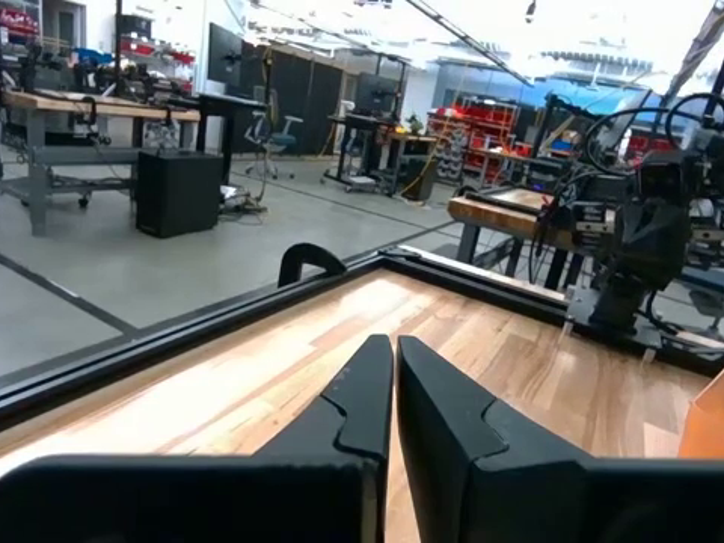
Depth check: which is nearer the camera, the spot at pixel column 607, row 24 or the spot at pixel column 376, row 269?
the spot at pixel column 376, row 269
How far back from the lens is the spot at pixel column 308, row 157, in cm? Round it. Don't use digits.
five hundred seventy-seven centimetres
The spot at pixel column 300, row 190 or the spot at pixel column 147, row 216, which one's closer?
the spot at pixel column 147, row 216
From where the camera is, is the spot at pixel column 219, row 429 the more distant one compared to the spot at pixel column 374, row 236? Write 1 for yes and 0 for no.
0
